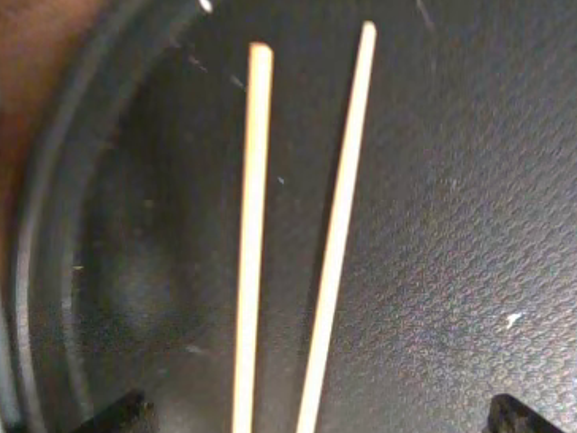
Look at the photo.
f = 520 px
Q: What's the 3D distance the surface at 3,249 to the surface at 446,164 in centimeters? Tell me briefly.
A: Roughly 18.8 cm in a straight line.
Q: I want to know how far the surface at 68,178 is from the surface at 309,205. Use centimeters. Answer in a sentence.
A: That's roughly 10.4 cm.
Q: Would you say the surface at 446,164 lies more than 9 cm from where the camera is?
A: Yes.
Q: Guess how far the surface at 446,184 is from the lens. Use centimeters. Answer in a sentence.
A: Its depth is about 19.3 cm.
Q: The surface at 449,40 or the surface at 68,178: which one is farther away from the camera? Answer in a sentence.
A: The farther one is the surface at 68,178.
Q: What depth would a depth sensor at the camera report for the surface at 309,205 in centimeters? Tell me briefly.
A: 20.5 cm or so.
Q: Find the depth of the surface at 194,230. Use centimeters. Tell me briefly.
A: Somewhere near 21.7 cm.
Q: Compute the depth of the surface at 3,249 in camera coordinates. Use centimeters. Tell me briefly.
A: 22.6 cm from the camera.
